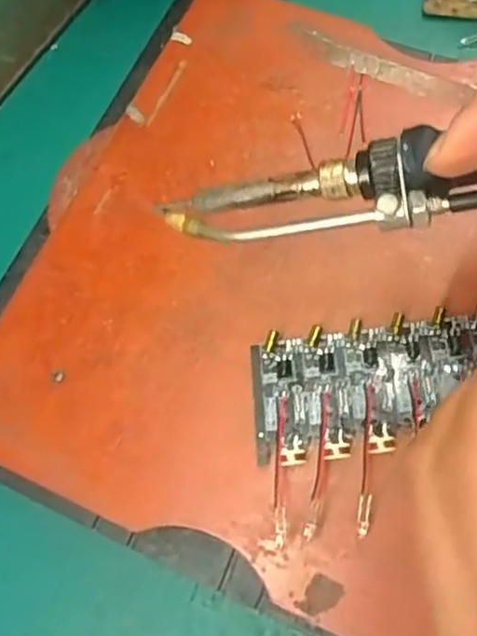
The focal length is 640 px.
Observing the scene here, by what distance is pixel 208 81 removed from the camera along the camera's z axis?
286 millimetres

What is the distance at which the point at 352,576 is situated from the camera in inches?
9.15

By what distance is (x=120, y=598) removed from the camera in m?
0.282

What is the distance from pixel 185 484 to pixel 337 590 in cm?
6.2

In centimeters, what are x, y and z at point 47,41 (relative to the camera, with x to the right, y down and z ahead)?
(-10.5, -15.3, 34.8)

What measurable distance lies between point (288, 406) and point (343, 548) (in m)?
0.050

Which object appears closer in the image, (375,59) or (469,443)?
(469,443)

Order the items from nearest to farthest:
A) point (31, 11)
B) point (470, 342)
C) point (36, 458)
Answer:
point (470, 342), point (36, 458), point (31, 11)

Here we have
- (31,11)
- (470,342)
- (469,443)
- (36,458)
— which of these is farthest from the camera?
(31,11)

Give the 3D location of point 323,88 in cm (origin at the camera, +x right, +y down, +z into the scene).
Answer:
(3.8, -10.4, 27.4)

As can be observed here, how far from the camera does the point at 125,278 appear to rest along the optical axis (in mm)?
272

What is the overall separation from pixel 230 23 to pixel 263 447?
0.193 metres

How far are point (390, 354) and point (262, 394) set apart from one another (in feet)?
0.163

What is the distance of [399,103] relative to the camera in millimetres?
266

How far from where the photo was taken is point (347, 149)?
265 mm

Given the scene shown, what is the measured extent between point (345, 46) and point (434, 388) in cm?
15.9

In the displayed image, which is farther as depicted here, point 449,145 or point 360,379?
point 360,379

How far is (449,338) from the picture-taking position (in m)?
0.237

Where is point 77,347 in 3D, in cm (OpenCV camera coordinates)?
(-6.1, 0.9, 26.8)

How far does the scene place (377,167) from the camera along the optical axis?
6.82 inches

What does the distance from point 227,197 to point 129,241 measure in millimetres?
88

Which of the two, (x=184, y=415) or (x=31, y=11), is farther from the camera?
(x=31, y=11)

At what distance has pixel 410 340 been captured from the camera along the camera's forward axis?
0.784 feet
